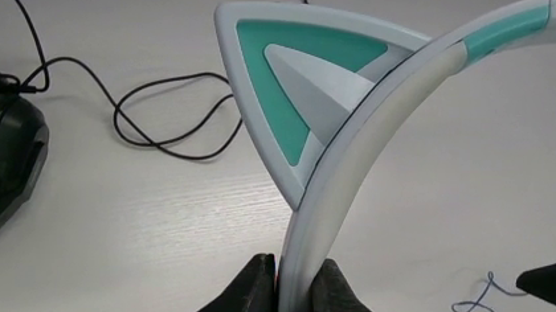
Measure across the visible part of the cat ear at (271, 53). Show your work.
Real size ≈ 4.1 cm
Edge pixels: (217, 11), (349, 114)
Apparent size = √((349 − 217)² + (114 − 11)²) = 167 px
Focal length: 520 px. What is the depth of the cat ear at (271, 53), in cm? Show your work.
Depth = focal length × real size ÷ apparent size = 520 × 4.1 ÷ 167 = 12.8 cm
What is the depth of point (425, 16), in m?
0.69
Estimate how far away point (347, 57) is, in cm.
12.6
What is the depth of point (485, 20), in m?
0.12
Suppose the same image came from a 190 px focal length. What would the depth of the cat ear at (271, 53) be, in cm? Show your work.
Depth = focal length × real size ÷ apparent size = 190 × 4.1 ÷ 167 = 4.7 cm
